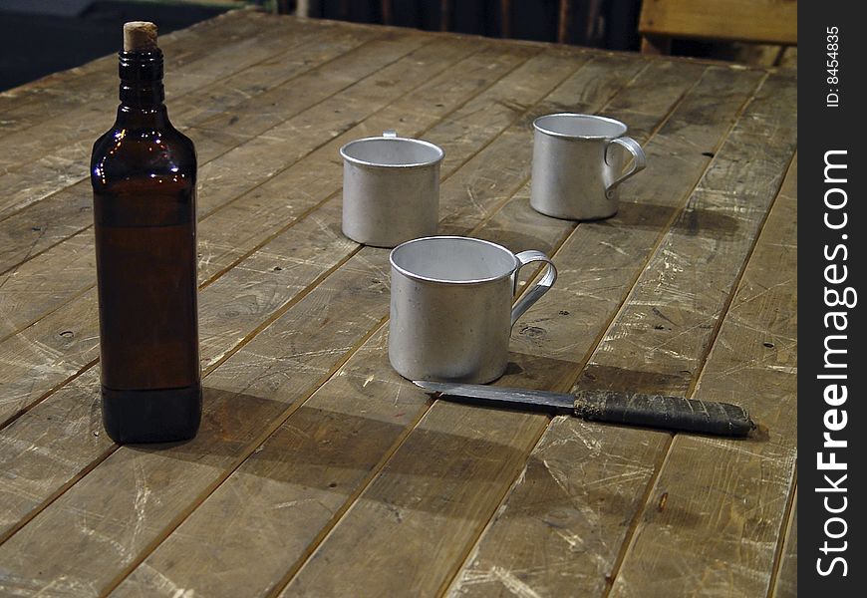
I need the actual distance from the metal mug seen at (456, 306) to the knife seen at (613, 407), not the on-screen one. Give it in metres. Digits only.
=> 0.13
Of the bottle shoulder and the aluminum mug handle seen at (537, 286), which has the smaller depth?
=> bottle shoulder
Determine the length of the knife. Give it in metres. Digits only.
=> 0.23
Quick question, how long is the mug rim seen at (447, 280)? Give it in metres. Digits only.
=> 0.09
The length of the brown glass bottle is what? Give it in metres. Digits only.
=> 0.24
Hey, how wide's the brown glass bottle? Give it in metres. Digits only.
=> 0.06
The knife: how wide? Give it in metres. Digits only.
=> 0.02
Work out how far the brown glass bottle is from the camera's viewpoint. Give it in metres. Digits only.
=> 1.10
